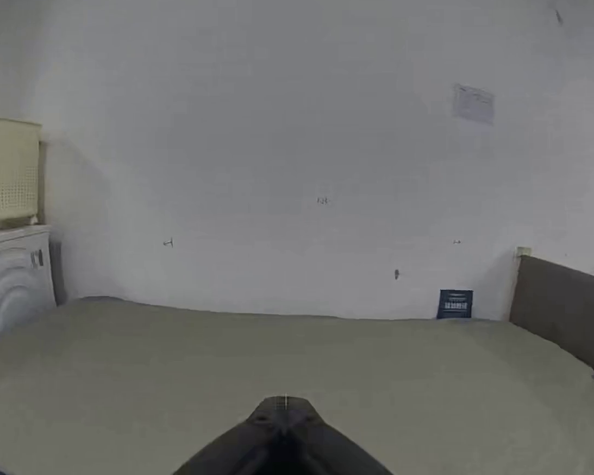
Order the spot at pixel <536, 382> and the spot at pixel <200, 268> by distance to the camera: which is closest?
The spot at pixel <536, 382>.
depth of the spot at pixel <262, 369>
2.5 feet.
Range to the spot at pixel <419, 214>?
4.0 feet.
